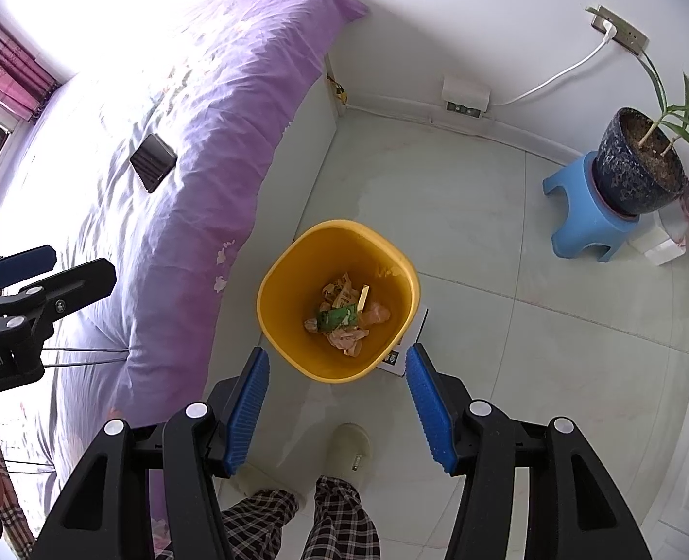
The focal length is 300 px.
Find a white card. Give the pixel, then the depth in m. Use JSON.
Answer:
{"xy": [393, 364], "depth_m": 0.611}

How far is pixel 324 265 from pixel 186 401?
1.170ft

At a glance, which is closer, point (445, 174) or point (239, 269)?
point (239, 269)

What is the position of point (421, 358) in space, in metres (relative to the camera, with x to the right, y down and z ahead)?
(0.029, 0.030, 0.110)

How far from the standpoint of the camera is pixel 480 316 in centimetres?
73.8

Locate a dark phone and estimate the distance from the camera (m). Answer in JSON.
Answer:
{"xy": [152, 161], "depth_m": 0.416}

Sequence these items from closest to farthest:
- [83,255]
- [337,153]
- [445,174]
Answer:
1. [83,255]
2. [445,174]
3. [337,153]

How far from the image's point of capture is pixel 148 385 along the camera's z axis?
0.362 metres

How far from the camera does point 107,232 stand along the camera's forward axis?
400 mm

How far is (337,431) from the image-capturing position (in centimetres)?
70.6

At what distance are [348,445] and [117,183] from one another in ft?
2.581

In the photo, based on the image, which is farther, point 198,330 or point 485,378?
point 485,378

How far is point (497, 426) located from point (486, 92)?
920mm

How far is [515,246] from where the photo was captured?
0.763 metres

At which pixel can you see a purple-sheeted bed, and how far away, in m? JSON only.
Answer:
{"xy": [185, 116], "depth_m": 0.414}

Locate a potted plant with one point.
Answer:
(642, 165)

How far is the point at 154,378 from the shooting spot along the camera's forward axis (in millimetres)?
368

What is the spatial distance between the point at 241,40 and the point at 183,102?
0.184 metres

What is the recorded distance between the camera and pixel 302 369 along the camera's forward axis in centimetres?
39.9

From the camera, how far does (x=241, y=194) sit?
462mm

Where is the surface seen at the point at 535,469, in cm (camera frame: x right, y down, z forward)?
(5.9, 5.8, 6.4)

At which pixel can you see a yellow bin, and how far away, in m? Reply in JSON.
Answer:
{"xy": [292, 267], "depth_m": 0.481}
